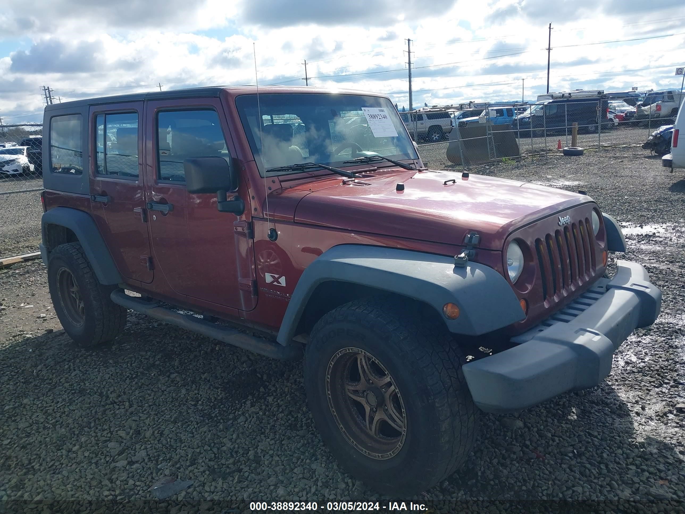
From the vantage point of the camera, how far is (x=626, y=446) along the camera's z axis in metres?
2.97

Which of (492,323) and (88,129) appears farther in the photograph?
(88,129)

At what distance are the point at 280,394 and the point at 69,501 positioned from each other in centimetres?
139

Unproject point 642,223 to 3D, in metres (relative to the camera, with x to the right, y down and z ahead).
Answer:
(4.29, -0.48, 7.75)

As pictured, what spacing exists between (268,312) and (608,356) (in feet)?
6.11

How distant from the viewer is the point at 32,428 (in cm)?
353

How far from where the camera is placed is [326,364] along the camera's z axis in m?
2.75

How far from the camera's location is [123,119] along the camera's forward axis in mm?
4062

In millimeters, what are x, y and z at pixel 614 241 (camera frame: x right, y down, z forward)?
(1787, -101, 3568)

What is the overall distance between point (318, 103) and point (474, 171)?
1233cm

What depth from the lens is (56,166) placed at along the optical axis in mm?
4871

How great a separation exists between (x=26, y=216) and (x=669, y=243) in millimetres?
12344

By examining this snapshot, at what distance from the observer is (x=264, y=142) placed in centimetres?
329

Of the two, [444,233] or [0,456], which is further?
[0,456]

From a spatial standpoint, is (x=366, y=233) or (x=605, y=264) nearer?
(x=366, y=233)

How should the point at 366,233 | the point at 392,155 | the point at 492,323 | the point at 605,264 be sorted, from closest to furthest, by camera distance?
1. the point at 492,323
2. the point at 366,233
3. the point at 605,264
4. the point at 392,155

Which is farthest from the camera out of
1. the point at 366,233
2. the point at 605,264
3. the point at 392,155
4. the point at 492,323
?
the point at 392,155

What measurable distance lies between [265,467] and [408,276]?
1.42m

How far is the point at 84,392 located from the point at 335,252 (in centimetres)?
240

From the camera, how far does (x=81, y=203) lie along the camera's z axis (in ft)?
14.9

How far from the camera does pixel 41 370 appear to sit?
435 centimetres

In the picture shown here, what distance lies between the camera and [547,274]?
275 cm

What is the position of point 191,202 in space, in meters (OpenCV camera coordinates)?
(-0.98, -0.35, 3.52)
